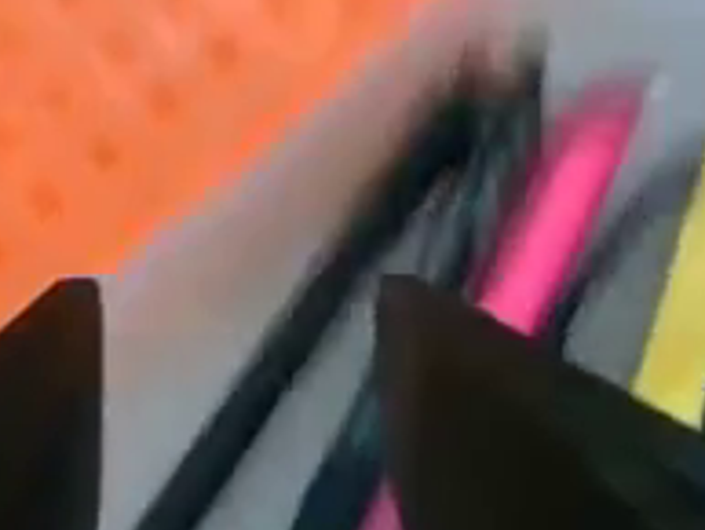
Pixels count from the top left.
what depth is the point at [23, 137] at
approximately 24.4 centimeters
distance camera the point at [356, 517]
approximately 21.9 centimeters
The pink pen near [553, 217] is how far from the point at [118, 60]?
approximately 9.4 centimeters
distance from camera to the point at [484, 12]?
approximately 23.6 centimeters
